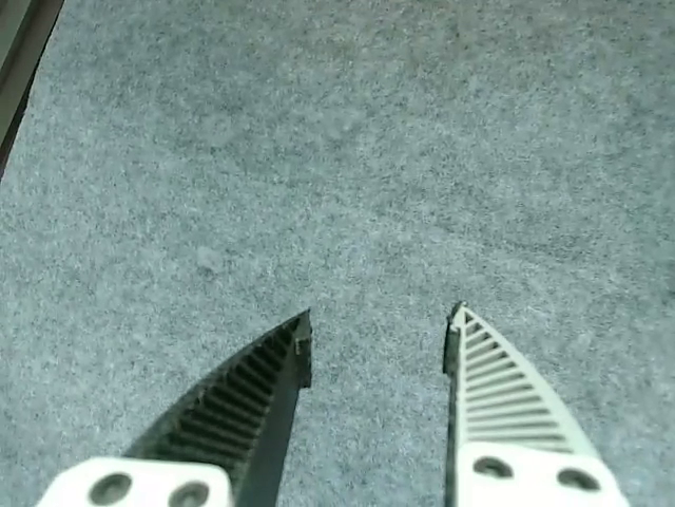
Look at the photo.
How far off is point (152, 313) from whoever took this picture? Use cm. 29.0
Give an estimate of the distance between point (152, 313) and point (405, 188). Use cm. 16.8
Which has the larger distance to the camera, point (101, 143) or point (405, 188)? point (101, 143)
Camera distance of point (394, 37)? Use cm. 26.8
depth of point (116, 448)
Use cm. 28.4
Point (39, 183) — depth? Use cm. 32.3
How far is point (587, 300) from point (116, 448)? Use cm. 27.3
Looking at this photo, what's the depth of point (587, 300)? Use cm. 22.8
